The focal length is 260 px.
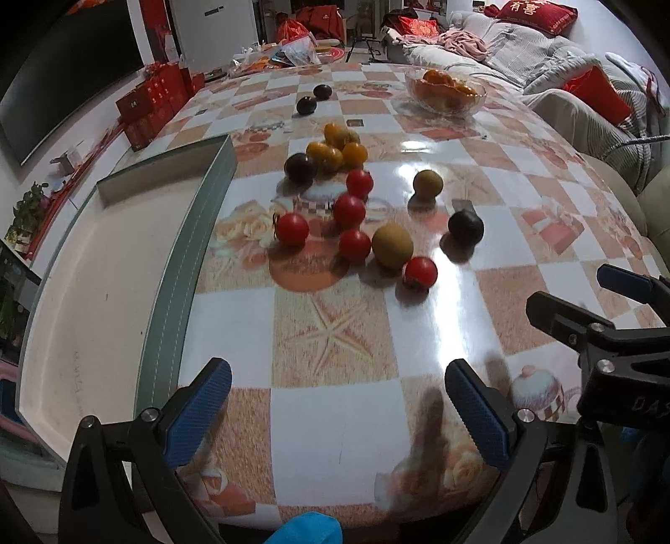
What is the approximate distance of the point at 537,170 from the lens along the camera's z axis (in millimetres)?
228

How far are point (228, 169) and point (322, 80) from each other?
34.6 cm

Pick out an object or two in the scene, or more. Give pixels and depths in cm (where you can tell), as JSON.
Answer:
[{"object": "checked tablecloth", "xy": [335, 410], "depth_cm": 11.8}, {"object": "big cream tray", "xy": [101, 268]}]

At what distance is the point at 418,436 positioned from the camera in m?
0.108

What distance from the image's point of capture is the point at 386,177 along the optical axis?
0.687 ft

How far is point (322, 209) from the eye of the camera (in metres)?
0.191

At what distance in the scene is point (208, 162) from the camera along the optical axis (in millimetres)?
220

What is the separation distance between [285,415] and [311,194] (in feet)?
0.536

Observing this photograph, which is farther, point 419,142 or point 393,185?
point 419,142

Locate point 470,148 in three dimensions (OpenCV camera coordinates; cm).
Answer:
(15.5, -16.1, 24.1)

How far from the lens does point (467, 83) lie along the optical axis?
0.897 feet

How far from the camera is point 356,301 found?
0.497ft

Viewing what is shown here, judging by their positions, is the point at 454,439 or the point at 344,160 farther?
the point at 344,160

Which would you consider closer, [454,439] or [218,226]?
[454,439]

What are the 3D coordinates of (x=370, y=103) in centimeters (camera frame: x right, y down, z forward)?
(4.8, -26.6, 30.6)

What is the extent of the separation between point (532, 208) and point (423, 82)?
215 mm

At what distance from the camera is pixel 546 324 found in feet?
0.304
